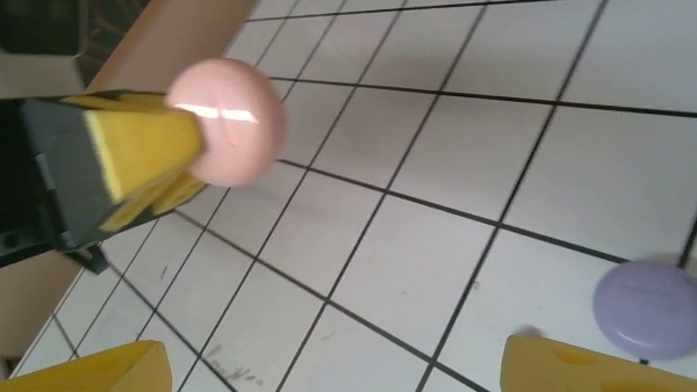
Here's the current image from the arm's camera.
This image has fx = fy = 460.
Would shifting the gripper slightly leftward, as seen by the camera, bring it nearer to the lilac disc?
no
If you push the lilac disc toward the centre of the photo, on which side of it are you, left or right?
right
